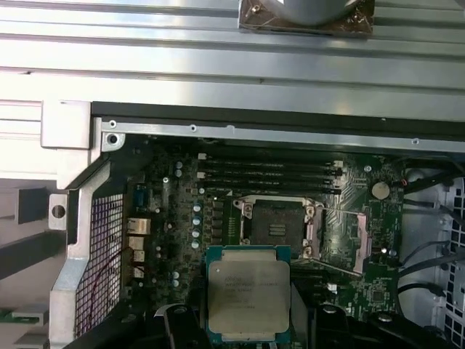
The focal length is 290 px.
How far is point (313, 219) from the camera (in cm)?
32.3
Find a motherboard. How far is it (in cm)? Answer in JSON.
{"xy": [330, 205], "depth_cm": 32.9}
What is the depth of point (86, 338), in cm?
9.2
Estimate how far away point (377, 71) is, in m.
0.349
